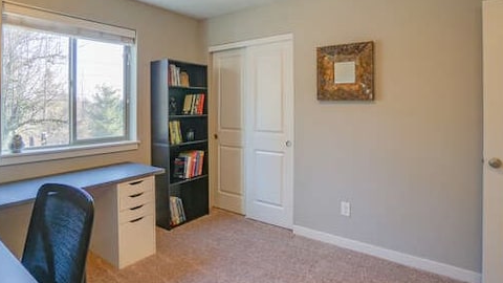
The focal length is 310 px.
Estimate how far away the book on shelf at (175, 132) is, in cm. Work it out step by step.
Edges: (174, 120), (177, 144)
True span: about 26.8 cm
Span in pixels = sqrt((177 - 174)^2 + (144 - 120)^2) = 24 px
Depth = focal length * true span / span in pixels = 310 * 26.8 / 24 = 346.2 cm
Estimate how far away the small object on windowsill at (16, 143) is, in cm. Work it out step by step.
Edges: (16, 133), (16, 153)
True span: about 15.8 cm
Span in pixels = 153 - 133 = 20 px
Depth = focal length * true span / span in pixels = 310 * 15.8 / 20 = 244.9 cm
